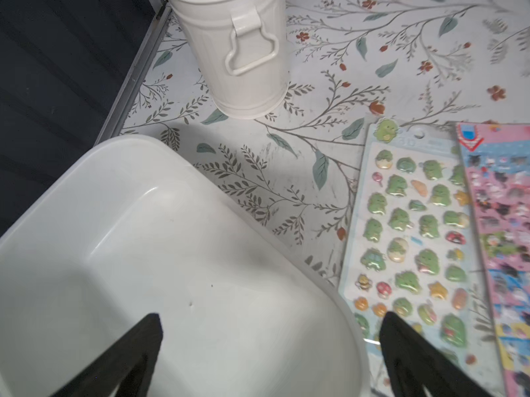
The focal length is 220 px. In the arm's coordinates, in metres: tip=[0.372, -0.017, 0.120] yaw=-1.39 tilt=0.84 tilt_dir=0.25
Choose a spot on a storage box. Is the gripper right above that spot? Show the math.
Storage box: pixel (54, 241)
Where the gripper would land: (278, 307)
Error right in the image ≈ -0.187 m
Error up in the image ≈ 0.050 m
Image right, in the arm's axes = (cos(yaw), sin(yaw)) = (cos(-1.39), sin(-1.39)) = (0.180, -0.984)
Image up, in the arm's axes = (-sin(yaw), cos(yaw)) = (0.984, 0.180)
Move = error right · image right + error up · image up = -0.187 · (0.180, -0.984) + 0.050 · (0.984, 0.180) = (0.016, 0.193) m
Target = tip + move = (0.372, -0.017) + (0.016, 0.193) = (0.388, 0.176) m
Distance to move = √(0.016² + 0.193²) = 0.194 m
Lined up (within 0.02 m)? 0.194 ≥ 0.02, so no
